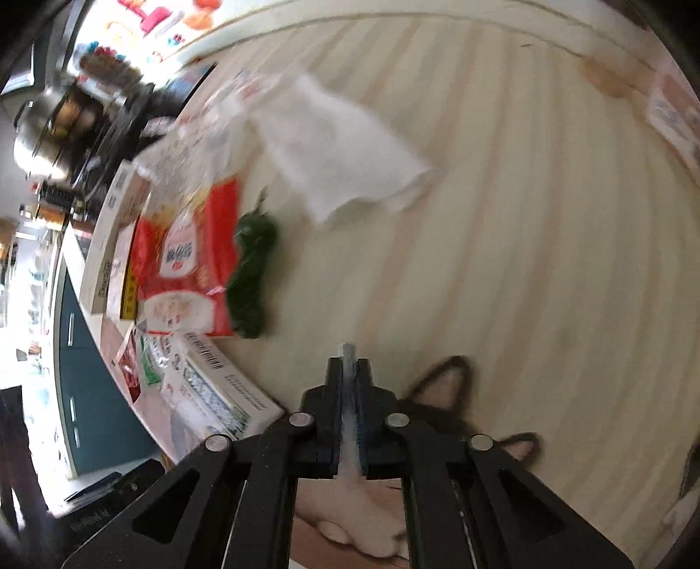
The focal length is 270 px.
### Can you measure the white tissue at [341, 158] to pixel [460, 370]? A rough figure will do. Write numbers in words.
Five inches.

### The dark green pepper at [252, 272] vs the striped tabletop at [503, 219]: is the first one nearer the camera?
No.

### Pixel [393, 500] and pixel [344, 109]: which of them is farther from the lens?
Pixel [344, 109].

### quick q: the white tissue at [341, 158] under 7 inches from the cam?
Yes.

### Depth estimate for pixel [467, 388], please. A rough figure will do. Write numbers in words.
Four inches.

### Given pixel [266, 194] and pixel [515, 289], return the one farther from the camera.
Pixel [266, 194].

